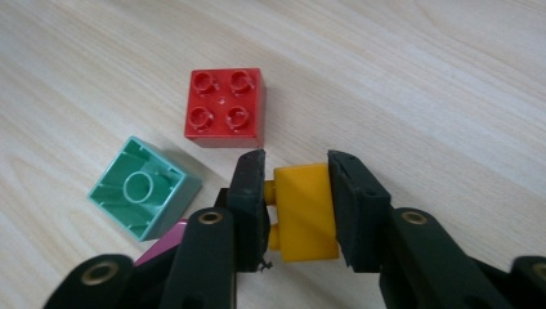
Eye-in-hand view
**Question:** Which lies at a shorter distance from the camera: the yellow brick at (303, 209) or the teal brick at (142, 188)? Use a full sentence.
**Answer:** Looking at the yellow brick at (303, 209) and the teal brick at (142, 188), the camera sits closer to the yellow brick.

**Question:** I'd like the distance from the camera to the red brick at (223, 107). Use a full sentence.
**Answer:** The z-distance from the camera to the red brick at (223, 107) is 11.9 cm.

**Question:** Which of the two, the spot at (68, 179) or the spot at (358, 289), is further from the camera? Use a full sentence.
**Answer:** Of the spot at (68, 179) and the spot at (358, 289), the camera is farther from the spot at (68, 179).

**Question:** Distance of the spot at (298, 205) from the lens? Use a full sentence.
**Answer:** The spot at (298, 205) has a depth from the camera of 9.1 cm.

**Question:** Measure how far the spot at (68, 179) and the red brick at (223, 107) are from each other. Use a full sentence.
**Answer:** The straight-line distance between the spot at (68, 179) and the red brick at (223, 107) is 9.5 cm.

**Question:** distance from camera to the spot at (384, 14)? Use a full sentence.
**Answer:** The spot at (384, 14) appears at a camera distance of 14.0 cm.

